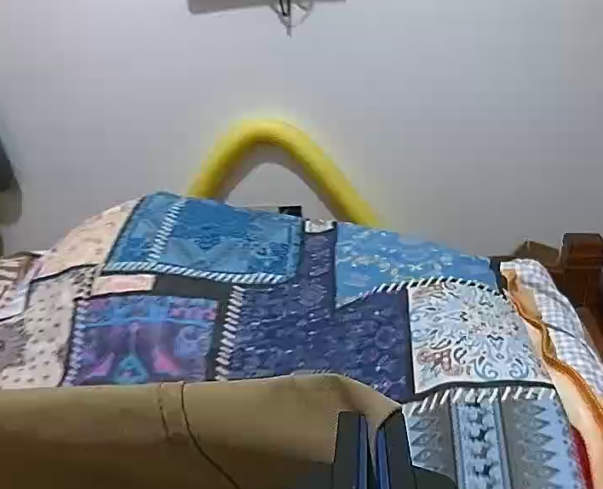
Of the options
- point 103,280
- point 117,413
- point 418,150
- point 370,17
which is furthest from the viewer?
point 418,150

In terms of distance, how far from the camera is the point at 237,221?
739 mm

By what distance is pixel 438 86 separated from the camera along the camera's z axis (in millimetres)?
1294

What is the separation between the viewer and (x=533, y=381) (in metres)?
0.40

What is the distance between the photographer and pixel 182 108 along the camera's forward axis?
1420 millimetres

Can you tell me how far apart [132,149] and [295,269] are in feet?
3.37

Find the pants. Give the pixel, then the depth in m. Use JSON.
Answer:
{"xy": [38, 479], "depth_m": 0.155}

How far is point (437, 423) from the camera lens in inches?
15.09

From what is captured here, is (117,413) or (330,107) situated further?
(330,107)

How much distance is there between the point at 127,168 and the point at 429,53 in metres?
0.92

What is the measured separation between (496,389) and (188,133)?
4.070 feet

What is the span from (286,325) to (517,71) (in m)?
1.03

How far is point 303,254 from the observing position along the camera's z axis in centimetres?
67.0

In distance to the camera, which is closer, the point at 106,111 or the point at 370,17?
the point at 370,17

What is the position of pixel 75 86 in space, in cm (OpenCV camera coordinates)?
(-68.1, -48.2, 142.4)

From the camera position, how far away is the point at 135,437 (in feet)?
0.49

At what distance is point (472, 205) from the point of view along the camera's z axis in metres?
1.43

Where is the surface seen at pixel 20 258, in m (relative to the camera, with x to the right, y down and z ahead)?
(-0.584, 0.015, 0.980)
